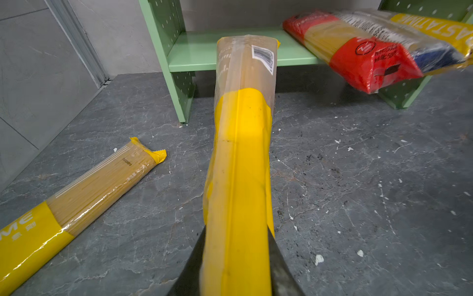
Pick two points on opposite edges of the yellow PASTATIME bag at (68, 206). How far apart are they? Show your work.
True span ~ 6.7 cm
Opposite edges: (56, 192), (86, 227)
Span in the image = sqrt((86 - 56)**2 + (227 - 192)**2) = 46 px
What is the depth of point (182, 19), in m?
0.395
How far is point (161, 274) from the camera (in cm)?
19.2
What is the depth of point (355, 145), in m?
0.315
